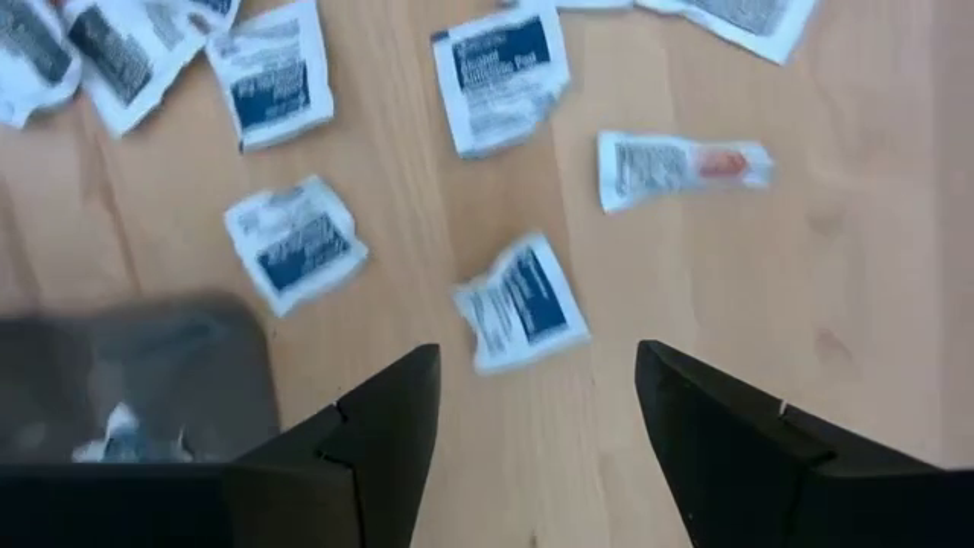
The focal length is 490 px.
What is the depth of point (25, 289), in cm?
21.6
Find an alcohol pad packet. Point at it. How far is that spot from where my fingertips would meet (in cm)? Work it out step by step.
Where the fingertips would meet: pixel (534, 362), depth ~ 10.9 cm
Alcohol pad packet: pixel (498, 54), depth ~ 18.6 cm
Ahead = object depth - fingertip depth = 18.6 - 10.9 = 7.7 cm
Right of the fingertips ~ -0.6 cm
Down from the fingertips ~ -10.3 cm
Total distance = sqrt(ahead**2 + right**2 + down**2) = sqrt(7.7**2 + (-0.6)**2 + (-10.3)**2) = 12.9 cm
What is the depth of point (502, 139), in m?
0.190
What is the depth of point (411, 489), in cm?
8.2
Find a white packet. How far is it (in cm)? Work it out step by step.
Location: (515, 302)
Edge pixels: (497, 260), (536, 359)
Apparent span = sqrt((536 - 497)**2 + (359 - 260)**2) = 106 px
Actual span ~ 4.4 cm
Distance = focal length * actual span / apparent span = 490 * 4.4 / 106 = 20.3 cm
